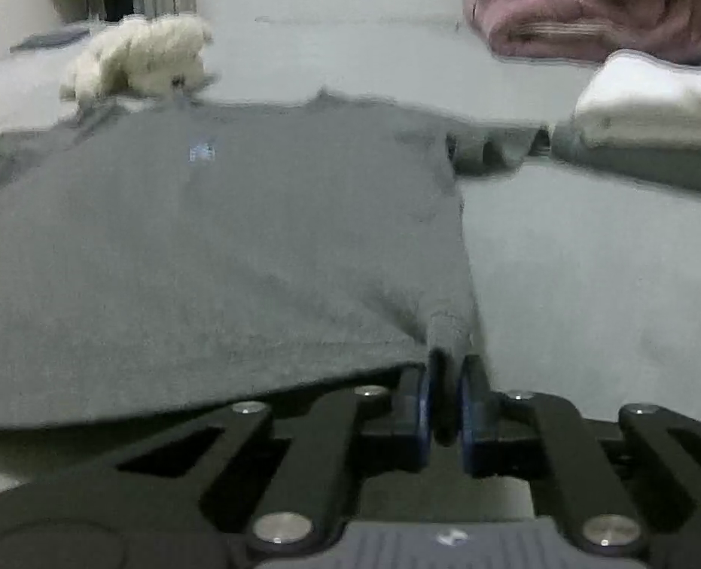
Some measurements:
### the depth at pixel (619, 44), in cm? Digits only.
91.3

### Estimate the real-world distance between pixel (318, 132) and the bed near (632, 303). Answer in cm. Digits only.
35.1

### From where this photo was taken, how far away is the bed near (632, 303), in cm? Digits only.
28.2

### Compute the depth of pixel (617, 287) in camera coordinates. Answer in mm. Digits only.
297

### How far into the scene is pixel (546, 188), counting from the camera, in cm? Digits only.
42.7

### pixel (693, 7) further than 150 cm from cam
nope

